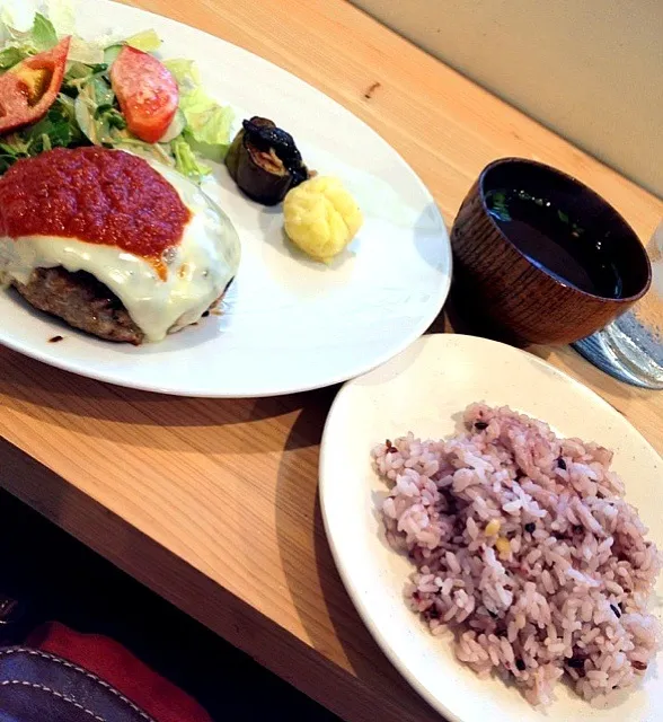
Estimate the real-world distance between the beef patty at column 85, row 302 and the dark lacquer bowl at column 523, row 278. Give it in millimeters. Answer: roughly 231 mm
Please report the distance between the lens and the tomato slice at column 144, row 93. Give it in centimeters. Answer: roughly 64.0 cm
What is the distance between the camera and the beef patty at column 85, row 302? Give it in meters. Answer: roughly 0.532 m
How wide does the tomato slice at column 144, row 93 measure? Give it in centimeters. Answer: roughly 3.4 cm
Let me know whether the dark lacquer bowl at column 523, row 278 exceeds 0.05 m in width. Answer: yes
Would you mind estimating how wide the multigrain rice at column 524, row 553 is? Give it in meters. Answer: roughly 0.113 m
